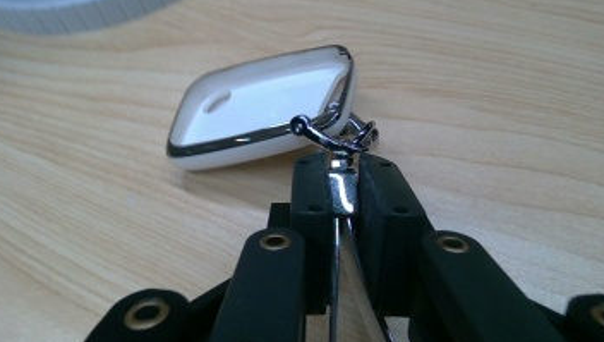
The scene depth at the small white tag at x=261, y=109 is 13.4 cm.
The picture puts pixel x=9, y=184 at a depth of 14.6 cm.
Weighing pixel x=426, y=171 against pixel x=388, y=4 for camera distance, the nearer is pixel x=426, y=171.
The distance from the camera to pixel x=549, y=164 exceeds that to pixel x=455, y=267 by 6.9 cm.
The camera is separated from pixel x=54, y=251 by 13.0 cm.
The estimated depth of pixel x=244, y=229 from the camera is 12.9 cm.
